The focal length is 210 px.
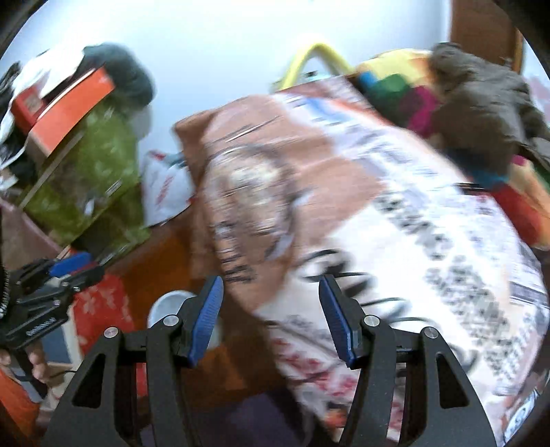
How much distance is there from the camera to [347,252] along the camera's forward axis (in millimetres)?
227

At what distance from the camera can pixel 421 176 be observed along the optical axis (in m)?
0.27

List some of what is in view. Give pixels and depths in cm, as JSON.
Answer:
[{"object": "big printed duvet", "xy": [395, 224], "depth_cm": 23.5}]

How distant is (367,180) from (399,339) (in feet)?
0.86

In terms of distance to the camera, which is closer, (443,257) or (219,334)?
(443,257)

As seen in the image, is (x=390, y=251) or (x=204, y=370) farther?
(x=204, y=370)

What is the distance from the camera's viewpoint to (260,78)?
941 millimetres

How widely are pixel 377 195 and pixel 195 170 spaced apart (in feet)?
1.18

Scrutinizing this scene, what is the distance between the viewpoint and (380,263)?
212mm

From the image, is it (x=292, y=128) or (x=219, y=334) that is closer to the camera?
(x=292, y=128)

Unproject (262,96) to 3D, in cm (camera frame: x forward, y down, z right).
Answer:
(36.9, -26.3, -1.3)

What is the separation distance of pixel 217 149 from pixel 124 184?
1.488 ft

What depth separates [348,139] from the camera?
12.73 inches

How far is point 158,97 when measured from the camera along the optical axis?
76.7cm

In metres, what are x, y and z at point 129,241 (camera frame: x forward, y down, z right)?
(0.794, 0.064, -0.619)

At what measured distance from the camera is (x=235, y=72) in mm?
854

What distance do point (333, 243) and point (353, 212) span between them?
0.173ft

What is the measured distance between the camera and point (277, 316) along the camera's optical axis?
0.797 ft
